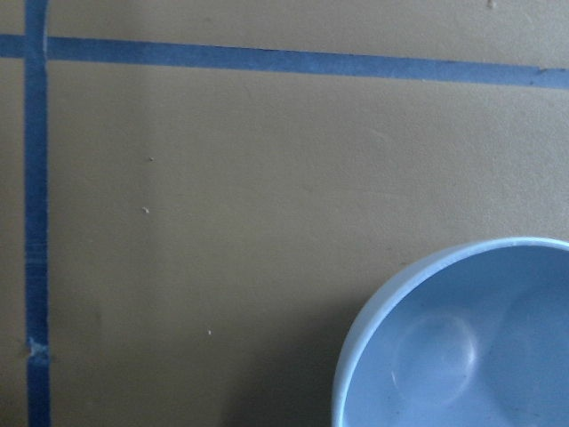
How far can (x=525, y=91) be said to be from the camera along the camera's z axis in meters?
0.199

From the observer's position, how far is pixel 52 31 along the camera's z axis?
0.176m

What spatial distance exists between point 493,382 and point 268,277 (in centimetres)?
11.9

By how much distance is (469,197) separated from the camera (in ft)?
0.655

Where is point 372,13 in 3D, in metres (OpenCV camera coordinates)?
(0.040, -0.092, 0.189)

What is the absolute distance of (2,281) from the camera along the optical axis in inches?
7.12

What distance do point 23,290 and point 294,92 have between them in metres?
0.149

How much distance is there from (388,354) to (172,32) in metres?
0.174

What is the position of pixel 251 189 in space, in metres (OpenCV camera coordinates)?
(-0.015, -0.012, 0.189)

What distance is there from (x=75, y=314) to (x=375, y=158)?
0.505 feet

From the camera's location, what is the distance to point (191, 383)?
7.57 inches

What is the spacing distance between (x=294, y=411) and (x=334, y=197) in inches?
4.11

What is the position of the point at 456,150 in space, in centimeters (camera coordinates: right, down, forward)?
(8.2, -3.1, 19.7)

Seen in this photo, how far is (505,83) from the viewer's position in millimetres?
198

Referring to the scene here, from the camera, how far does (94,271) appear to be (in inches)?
7.26

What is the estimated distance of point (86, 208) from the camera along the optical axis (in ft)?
0.598

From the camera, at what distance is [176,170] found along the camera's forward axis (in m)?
0.185
